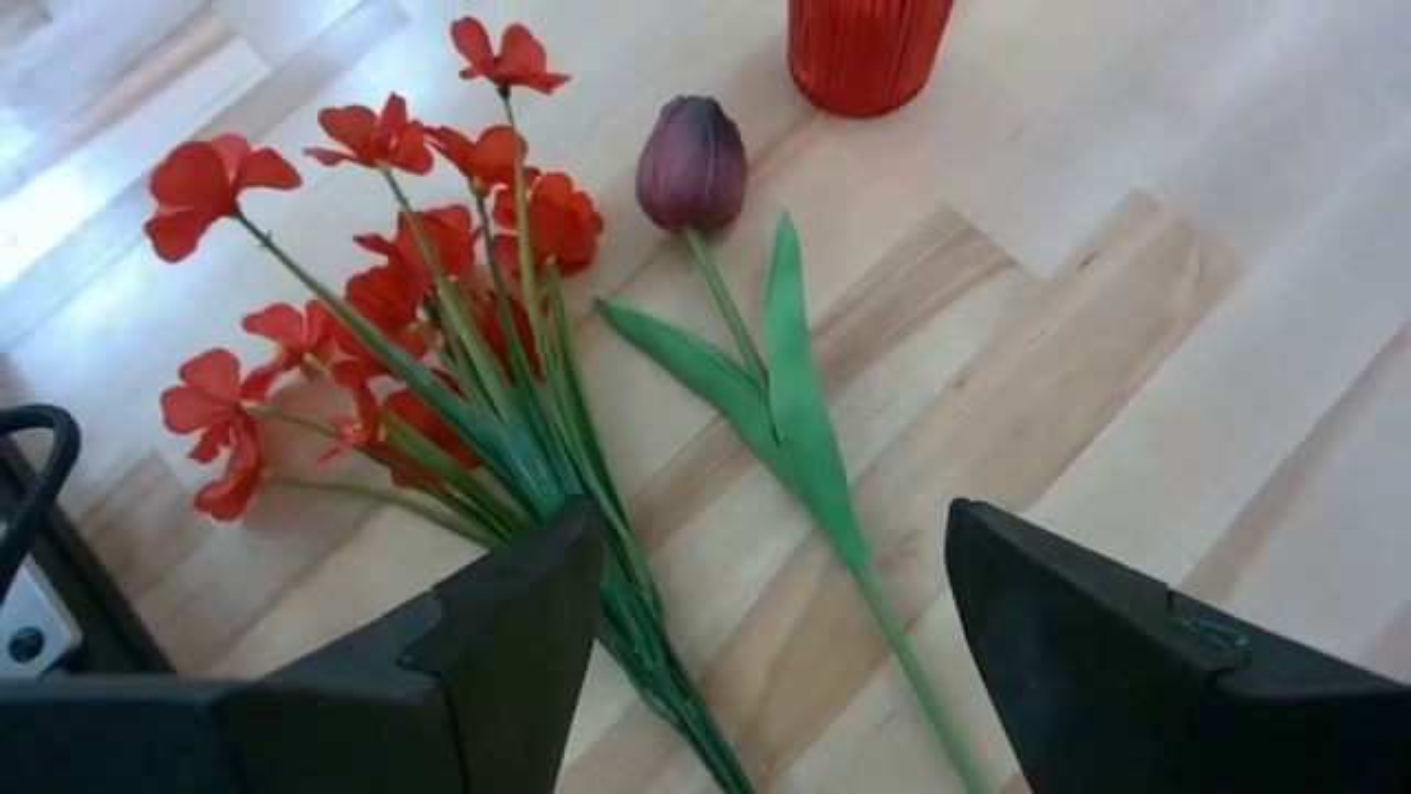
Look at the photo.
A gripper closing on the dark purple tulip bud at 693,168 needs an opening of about 33 millimetres.
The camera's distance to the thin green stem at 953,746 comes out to 198 millimetres.
